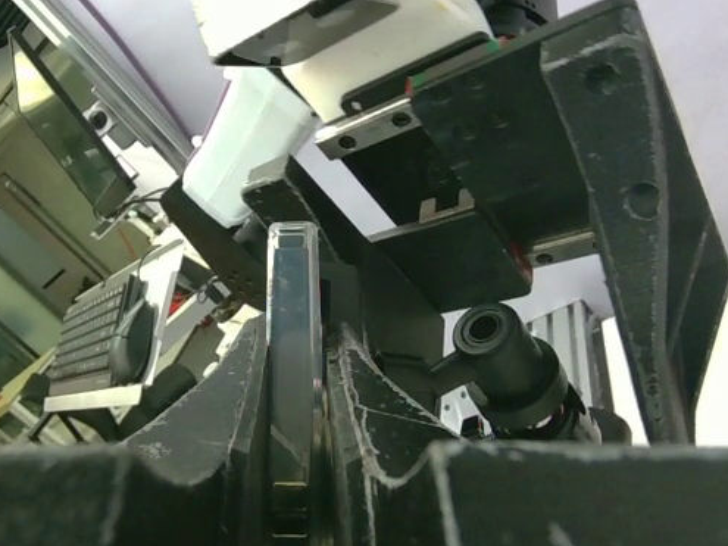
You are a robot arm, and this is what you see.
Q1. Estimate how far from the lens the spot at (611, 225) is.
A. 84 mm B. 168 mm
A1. B.

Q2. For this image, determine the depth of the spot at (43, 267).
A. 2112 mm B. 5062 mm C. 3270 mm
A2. B.

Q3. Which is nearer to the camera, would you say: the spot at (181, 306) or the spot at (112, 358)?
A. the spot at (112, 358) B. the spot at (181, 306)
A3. A.

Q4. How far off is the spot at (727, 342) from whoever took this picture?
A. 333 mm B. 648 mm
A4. B.

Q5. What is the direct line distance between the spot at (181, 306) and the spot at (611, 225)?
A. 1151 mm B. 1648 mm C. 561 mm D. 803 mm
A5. D.

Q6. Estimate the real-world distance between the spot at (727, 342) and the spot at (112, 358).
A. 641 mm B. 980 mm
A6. A.

